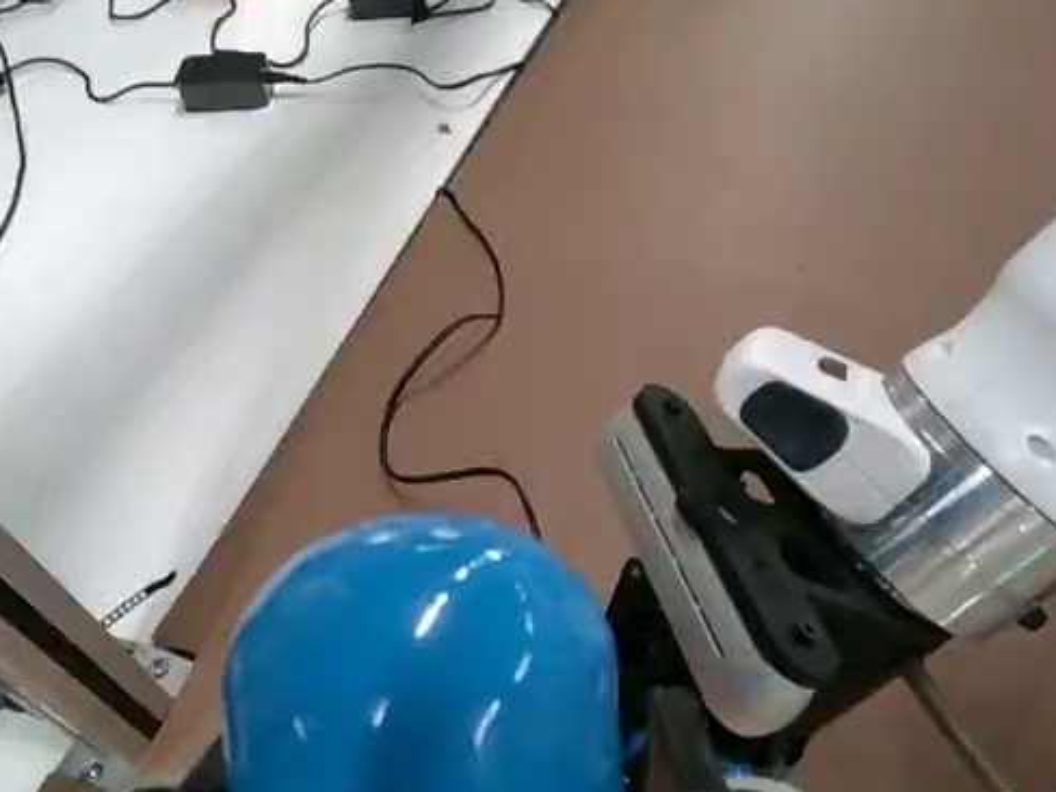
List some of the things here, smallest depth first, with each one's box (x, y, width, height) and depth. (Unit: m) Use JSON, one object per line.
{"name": "black cable", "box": [379, 186, 164, 353], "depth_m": 0.622}
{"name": "black power adapter", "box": [173, 52, 97, 61], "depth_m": 0.820}

